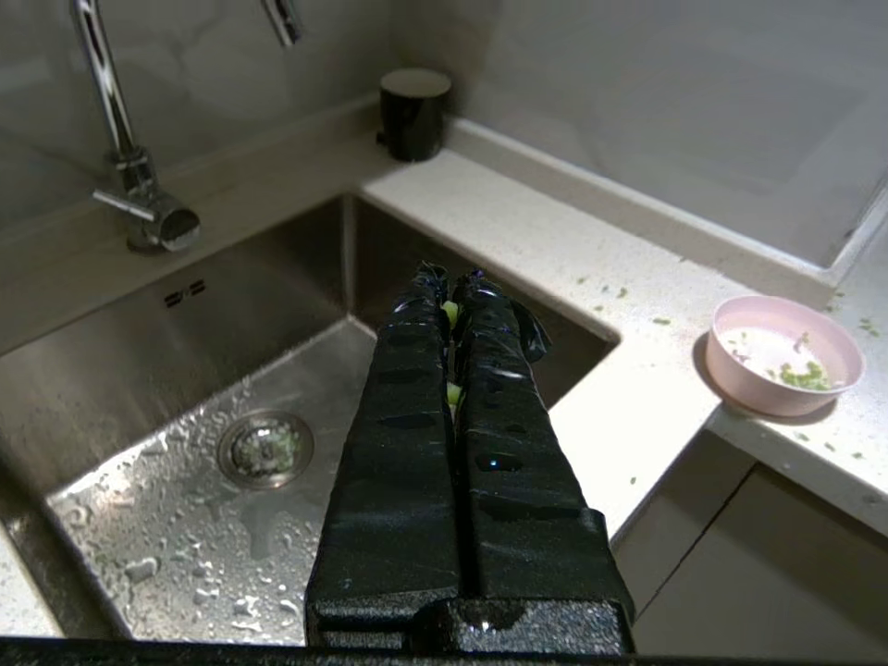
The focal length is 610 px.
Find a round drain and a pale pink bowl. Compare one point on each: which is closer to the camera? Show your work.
Round drain: at (266, 442), depth ~ 73.5 cm
Pale pink bowl: at (772, 313), depth ~ 55.5 cm
Depths: 55.5 < 73.5
Closer to the camera: pale pink bowl
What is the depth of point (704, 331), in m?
0.59
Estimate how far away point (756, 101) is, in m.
0.56
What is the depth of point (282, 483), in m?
0.70
